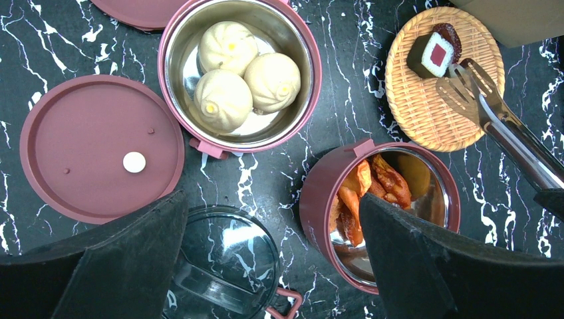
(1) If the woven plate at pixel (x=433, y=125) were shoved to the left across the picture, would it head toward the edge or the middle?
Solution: the middle
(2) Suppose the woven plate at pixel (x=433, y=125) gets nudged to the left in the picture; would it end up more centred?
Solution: yes
